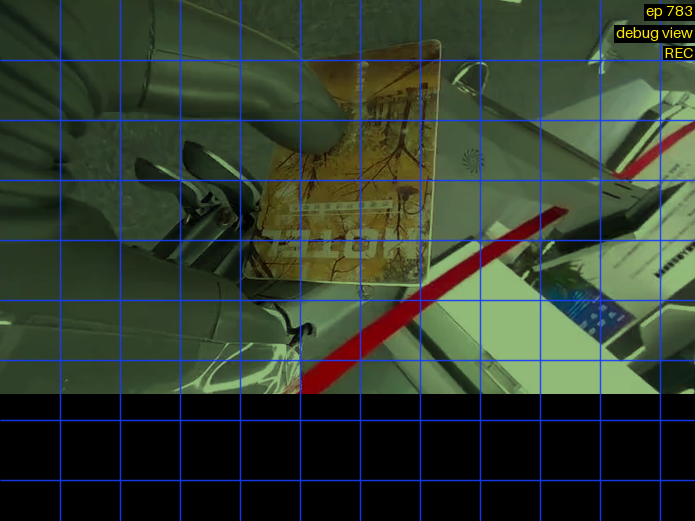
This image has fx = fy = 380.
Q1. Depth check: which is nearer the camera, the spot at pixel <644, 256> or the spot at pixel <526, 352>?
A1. The spot at pixel <526, 352>

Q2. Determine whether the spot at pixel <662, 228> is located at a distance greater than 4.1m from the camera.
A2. Yes

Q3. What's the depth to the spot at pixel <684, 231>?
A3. Roughly 6.09m

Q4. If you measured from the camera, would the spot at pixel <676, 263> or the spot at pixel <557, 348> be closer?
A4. The spot at pixel <557, 348>

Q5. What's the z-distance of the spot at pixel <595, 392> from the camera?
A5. Roughly 2.89m

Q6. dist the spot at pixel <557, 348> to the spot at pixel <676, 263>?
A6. Roughly 4.66m

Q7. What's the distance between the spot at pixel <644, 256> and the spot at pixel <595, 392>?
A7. Roughly 4.71m

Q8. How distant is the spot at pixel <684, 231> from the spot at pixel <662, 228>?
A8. Roughly 0.27m

